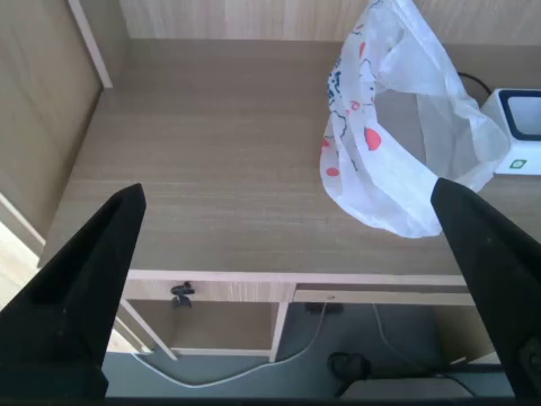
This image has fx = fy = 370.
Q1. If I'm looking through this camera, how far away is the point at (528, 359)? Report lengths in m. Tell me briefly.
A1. Along the camera's viewing axis, the point at (528, 359) is 0.086 metres out.

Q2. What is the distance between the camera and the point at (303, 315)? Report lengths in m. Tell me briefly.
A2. The point at (303, 315) is at a depth of 1.093 metres.

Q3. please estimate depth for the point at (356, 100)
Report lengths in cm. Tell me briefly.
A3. The point at (356, 100) sits 45.5 centimetres from the camera.

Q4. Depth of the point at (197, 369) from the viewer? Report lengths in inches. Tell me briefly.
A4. The range from the camera to the point at (197, 369) is 39.3 inches.

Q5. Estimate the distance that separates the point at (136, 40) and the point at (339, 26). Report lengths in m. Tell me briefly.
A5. The distance of the point at (136, 40) from the point at (339, 26) is about 0.366 metres.

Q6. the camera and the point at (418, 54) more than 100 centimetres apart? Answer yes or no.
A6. no

